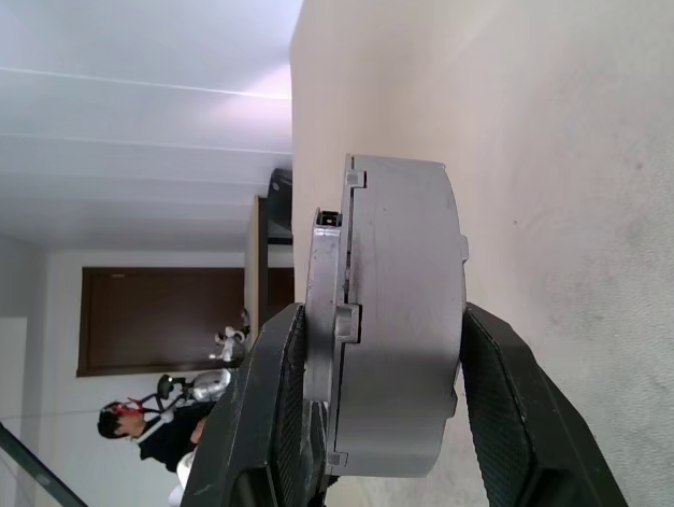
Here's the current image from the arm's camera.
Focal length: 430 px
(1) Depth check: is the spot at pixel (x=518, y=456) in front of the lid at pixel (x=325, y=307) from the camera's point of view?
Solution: yep
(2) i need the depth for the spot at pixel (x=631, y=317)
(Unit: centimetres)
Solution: 13.0 cm
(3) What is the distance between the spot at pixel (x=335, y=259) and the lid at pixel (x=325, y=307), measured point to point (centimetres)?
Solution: 1.2 cm
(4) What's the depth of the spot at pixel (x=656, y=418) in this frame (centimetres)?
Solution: 12.2 cm
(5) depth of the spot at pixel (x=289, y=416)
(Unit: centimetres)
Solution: 7.3 cm
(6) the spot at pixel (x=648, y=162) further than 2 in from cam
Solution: yep
